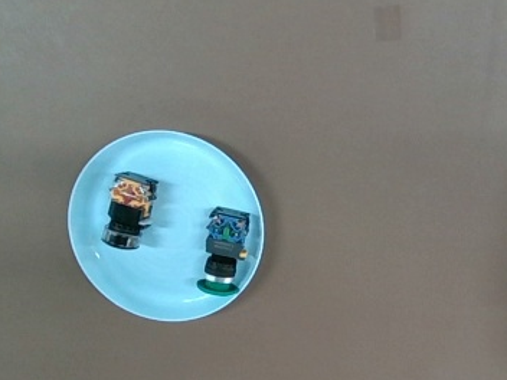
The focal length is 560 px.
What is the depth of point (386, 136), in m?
0.512
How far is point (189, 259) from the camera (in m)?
0.544
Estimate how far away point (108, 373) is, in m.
0.577
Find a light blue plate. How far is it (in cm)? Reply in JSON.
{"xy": [150, 281], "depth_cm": 55.0}
